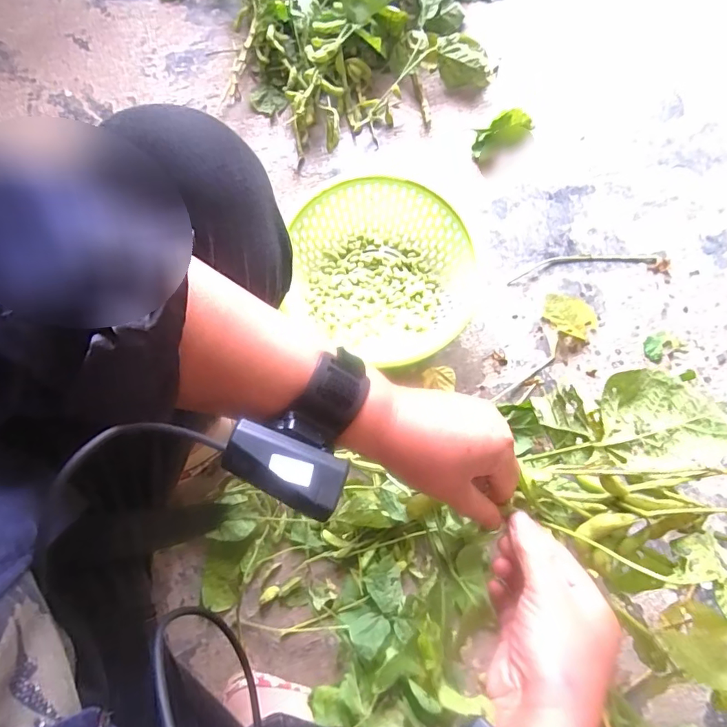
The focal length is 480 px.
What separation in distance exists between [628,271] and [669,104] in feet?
1.05

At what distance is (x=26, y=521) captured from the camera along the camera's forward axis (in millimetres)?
222

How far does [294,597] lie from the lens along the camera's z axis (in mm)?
637

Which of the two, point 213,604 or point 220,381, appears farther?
point 213,604

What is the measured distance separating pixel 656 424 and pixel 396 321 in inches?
15.11

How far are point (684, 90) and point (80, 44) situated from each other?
104.9 centimetres

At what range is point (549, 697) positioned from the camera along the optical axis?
257mm

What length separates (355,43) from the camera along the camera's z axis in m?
0.79

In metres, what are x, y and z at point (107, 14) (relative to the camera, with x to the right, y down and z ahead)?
(-0.459, -0.626, 0.833)

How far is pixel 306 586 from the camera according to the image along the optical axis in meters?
0.63

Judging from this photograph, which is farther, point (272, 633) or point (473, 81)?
point (473, 81)

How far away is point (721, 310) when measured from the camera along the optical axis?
72.8 cm

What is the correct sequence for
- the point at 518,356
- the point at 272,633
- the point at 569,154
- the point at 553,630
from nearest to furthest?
the point at 553,630 → the point at 272,633 → the point at 518,356 → the point at 569,154

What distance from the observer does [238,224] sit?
321 mm

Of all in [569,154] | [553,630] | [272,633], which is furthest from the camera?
[569,154]

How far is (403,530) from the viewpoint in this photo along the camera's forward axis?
639 mm

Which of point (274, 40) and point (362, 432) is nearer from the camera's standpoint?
point (362, 432)

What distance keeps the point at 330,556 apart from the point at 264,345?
1.458 ft

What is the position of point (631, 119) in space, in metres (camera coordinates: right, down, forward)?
(0.448, -0.409, 0.801)

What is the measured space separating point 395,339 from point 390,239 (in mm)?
174

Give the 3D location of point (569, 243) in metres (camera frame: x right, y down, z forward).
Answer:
(0.322, -0.189, 0.755)

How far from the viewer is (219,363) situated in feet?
0.90

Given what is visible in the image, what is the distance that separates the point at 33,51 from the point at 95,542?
3.088 ft
